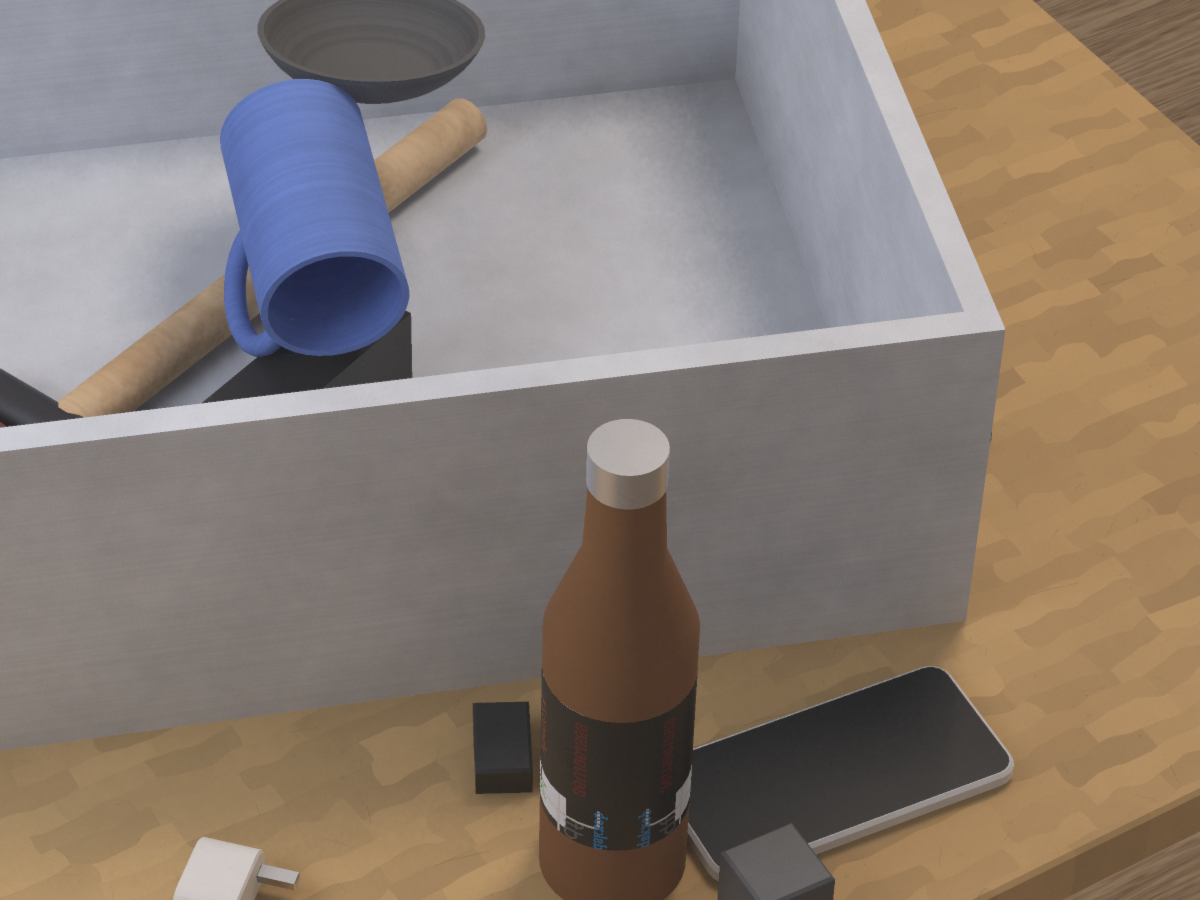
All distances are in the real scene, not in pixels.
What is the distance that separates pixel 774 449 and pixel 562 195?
0.333 metres

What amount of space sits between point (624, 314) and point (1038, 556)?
9.41 inches

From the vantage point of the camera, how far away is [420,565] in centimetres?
147.2

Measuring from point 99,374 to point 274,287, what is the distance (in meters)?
0.127

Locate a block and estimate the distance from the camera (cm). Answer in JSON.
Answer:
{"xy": [502, 747], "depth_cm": 148.5}

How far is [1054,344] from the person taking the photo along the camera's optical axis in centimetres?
169.6

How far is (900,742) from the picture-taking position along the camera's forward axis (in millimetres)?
1501

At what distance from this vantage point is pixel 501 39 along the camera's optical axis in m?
1.785

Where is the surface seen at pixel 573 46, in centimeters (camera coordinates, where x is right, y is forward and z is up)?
(-1.3, 179.7, 20.2)

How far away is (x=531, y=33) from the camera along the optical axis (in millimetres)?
1786

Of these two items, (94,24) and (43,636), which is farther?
(94,24)

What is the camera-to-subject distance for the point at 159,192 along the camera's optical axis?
5.765 ft

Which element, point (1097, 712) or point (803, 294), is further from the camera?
point (803, 294)

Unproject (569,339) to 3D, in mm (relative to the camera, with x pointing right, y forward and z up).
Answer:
(-14, 1686, 52)

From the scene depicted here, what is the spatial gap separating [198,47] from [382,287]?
0.753 feet

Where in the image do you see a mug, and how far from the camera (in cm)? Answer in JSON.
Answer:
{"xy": [305, 219], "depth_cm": 154.4}

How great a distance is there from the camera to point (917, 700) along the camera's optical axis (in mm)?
1519

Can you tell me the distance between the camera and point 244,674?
149.6 centimetres

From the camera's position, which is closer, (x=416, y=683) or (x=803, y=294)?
(x=416, y=683)
